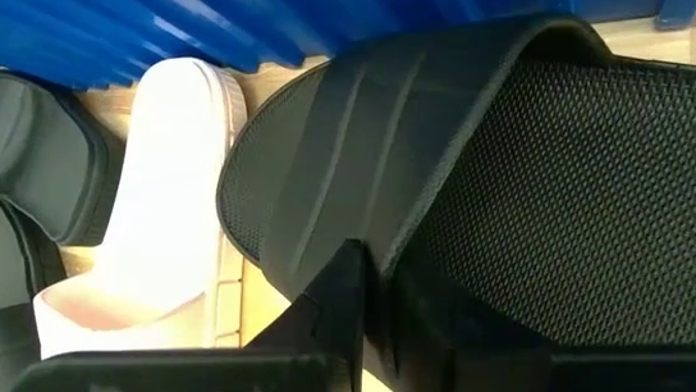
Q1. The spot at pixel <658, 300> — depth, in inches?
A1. I'd say 4.6 inches.

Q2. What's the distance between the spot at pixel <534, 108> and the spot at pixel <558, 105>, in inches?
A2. It's about 0.3 inches.

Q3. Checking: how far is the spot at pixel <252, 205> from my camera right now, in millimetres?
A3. 176 millimetres or so.

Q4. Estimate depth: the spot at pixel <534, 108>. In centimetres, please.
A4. Looks like 13.8 centimetres.

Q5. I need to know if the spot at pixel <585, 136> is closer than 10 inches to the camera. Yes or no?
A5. Yes.

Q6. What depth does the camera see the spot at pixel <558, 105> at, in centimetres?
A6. Depth: 13.5 centimetres.

